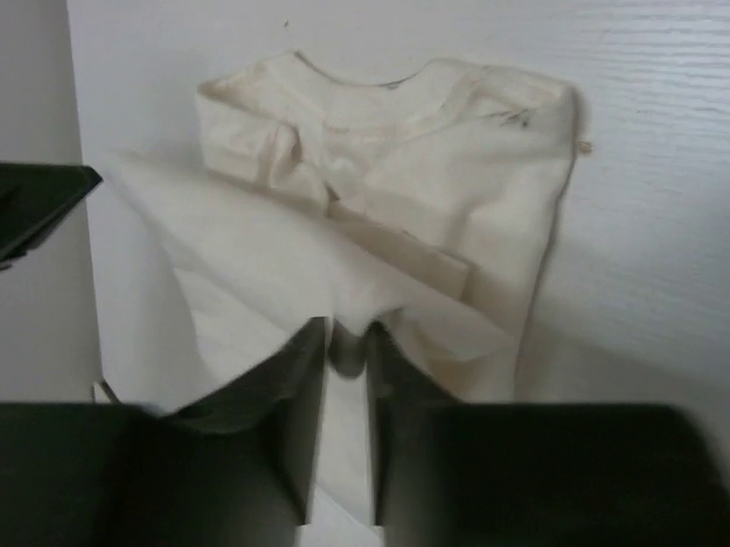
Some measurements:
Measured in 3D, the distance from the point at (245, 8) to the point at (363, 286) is 25.3 cm.
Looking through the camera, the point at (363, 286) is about 16.2 cm away.
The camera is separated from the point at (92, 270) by 73.8 cm.
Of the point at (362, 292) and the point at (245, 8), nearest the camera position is the point at (362, 292).
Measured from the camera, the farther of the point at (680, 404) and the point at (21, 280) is the point at (21, 280).
